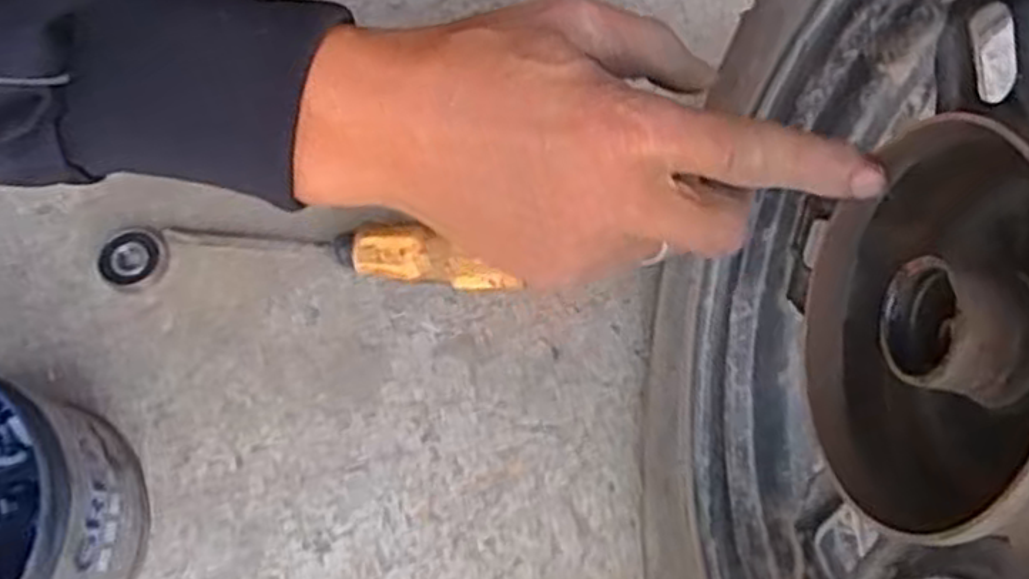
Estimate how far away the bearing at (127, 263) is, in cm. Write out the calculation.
Endpoints: (96, 260), (168, 260)
Real size ≈ 3.6 cm
Size in pixels = 168 - 96 = 72 px
Focal length ≈ 960 px
Depth = focal length * real size / size in pixels = 960 * 3.6 / 72 = 48.0 cm
